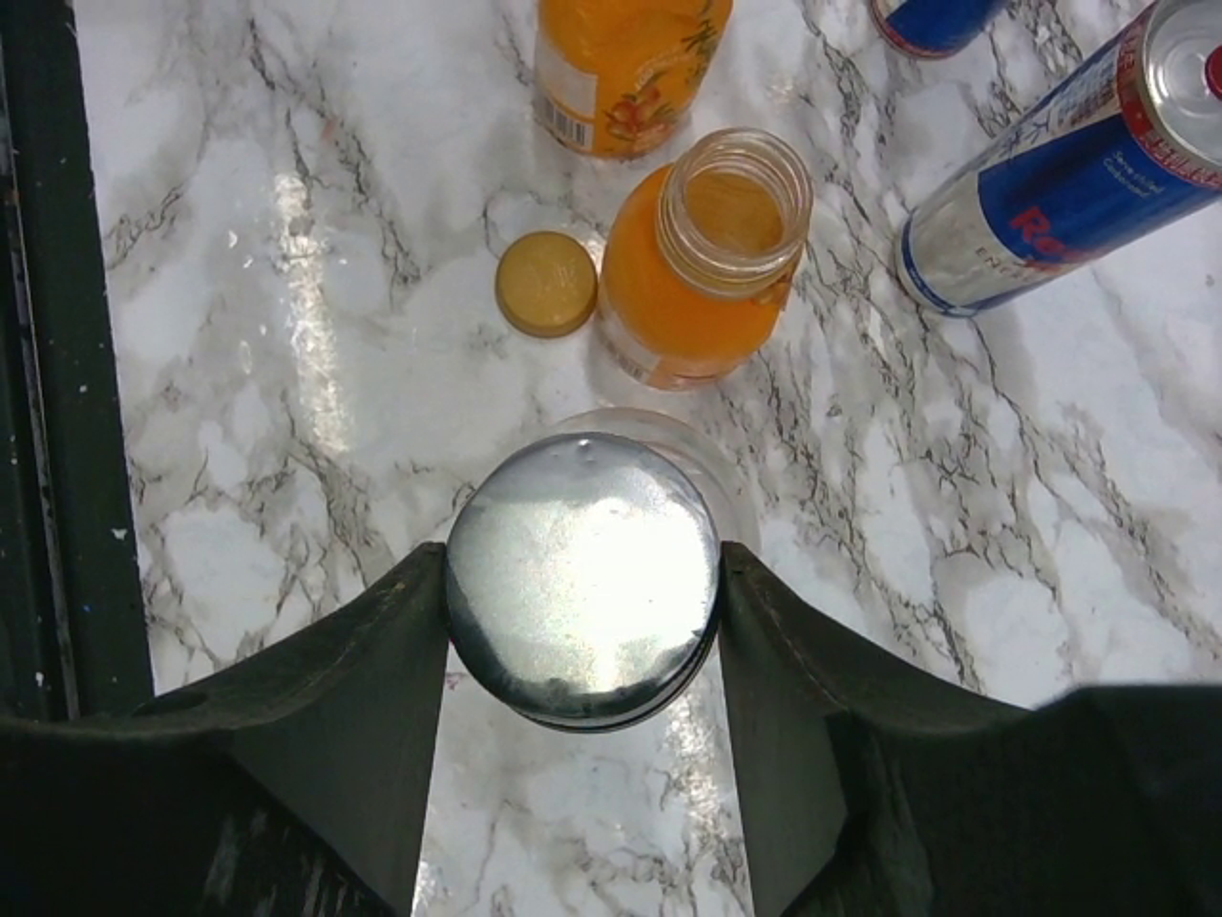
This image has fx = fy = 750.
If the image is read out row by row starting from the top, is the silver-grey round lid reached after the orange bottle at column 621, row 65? Yes.
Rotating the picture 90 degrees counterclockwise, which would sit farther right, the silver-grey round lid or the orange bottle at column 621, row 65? The silver-grey round lid.
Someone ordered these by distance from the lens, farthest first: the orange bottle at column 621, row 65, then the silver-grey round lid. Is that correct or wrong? Correct.
